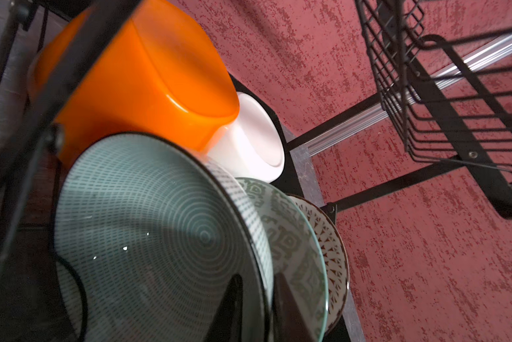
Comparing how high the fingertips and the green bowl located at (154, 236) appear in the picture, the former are lower.
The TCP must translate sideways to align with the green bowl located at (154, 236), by 2 inches left.
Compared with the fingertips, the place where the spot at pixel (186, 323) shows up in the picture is lower.
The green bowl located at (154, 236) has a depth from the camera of 5 inches.
